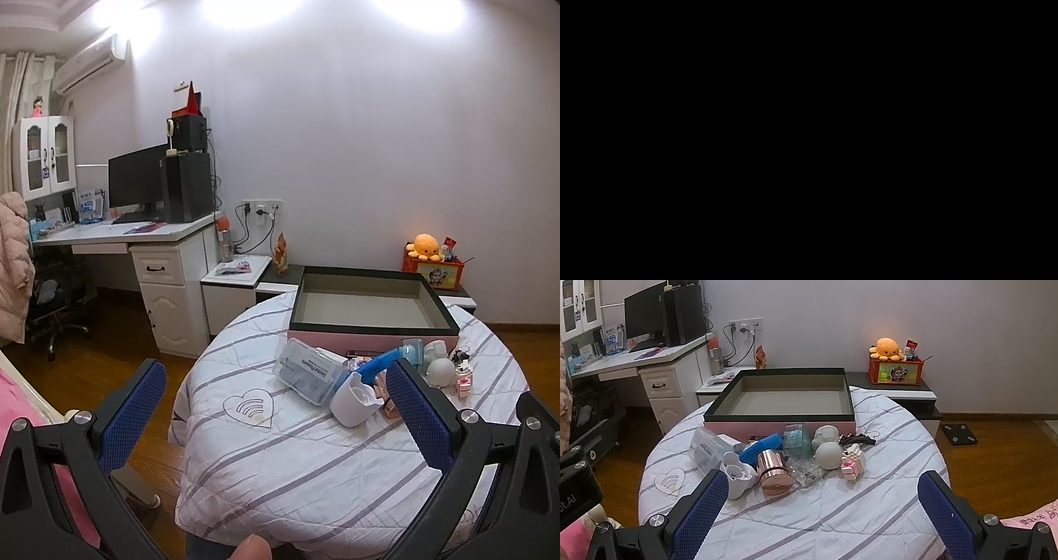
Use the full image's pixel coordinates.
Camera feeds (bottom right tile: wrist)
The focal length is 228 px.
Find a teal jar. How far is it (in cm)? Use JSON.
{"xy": [797, 441], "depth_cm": 34.4}
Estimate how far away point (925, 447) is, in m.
0.383
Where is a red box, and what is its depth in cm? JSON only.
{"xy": [896, 371], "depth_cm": 134.1}
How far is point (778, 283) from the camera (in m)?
1.302
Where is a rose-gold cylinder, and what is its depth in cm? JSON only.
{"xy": [773, 473], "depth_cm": 29.7}
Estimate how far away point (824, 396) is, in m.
0.562
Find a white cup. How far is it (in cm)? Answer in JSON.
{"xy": [738, 476], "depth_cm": 30.9}
